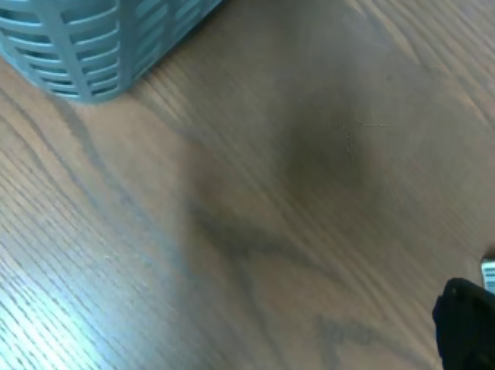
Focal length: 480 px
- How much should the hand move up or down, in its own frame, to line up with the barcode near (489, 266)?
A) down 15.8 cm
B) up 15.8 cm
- A
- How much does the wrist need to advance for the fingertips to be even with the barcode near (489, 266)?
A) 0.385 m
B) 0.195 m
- B
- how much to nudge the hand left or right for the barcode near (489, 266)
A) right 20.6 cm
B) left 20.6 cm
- A
